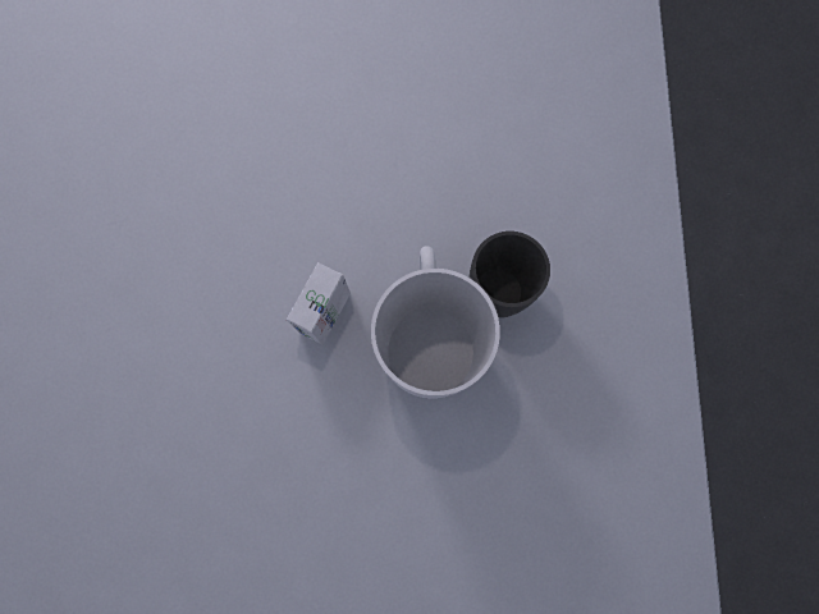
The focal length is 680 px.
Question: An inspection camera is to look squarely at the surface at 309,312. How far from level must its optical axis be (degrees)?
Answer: approximately 90 deg

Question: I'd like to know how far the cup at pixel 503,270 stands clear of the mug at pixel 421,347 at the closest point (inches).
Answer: approximately 0.2 inches

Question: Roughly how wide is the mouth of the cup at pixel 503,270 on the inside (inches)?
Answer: approximately 2.0 inches

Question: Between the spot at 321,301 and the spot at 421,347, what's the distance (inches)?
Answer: approximately 3.8 inches

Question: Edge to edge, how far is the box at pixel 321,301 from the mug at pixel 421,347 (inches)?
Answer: approximately 1.6 inches

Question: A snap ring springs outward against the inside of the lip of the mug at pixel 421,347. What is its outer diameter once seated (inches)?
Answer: approximately 3.1 inches

